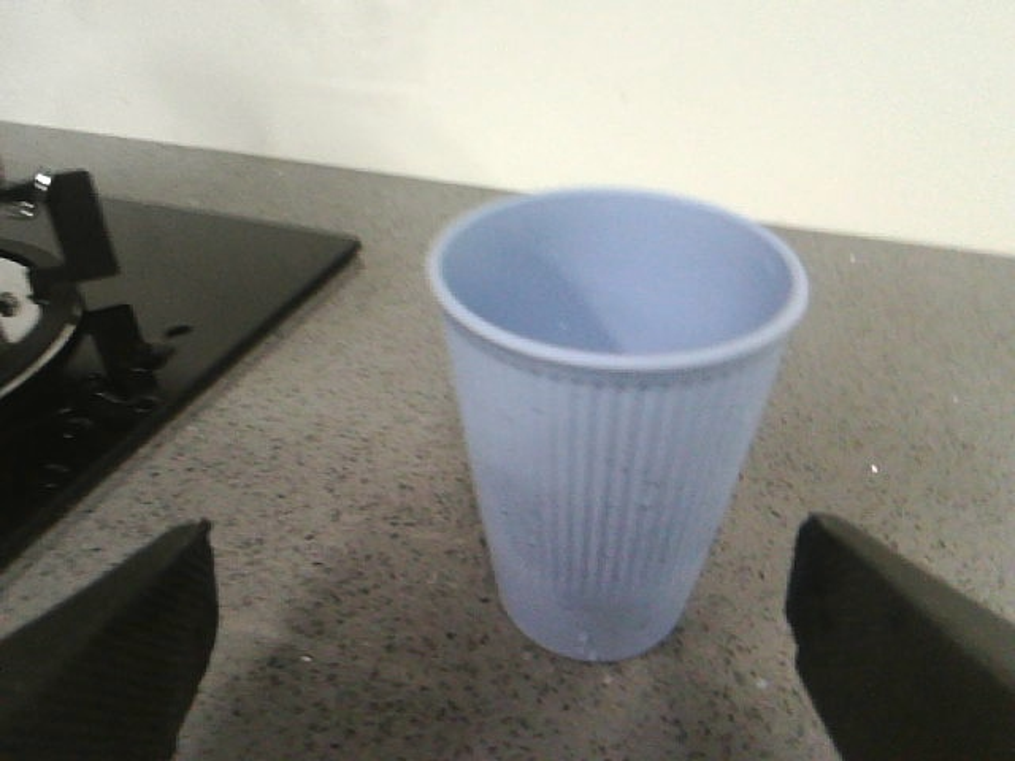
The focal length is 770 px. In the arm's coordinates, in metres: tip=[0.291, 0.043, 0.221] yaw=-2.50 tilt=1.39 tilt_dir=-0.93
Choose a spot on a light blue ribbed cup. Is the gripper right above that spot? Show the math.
Light blue ribbed cup: at (612, 428)
Where the gripper would land: below the picture
Offset right in the picture ≈ 0.019 m
Offset up in the picture ≈ 0.039 m
Picture right, in the arm's axes = (cos(yaw), sin(yaw)) = (cos(-2.50), sin(-2.50)) = (-0.801, -0.598)
Picture up, in the arm's axes = (-sin(yaw), cos(yaw)) = (0.598, -0.801)
Move = offset right × picture right + offset up × picture up = 0.019 × (-0.801, -0.598) + 0.039 × (0.598, -0.801) = (0.008, -0.043) m
New position = tip + move = (0.291, 0.043) + (0.008, -0.043) = (0.299, 0.000) m
Length of the move = √(0.008² + (-0.043)²) = 0.044 m
Lined up (within 0.02 m)? 0.044 ≥ 0.02, so no
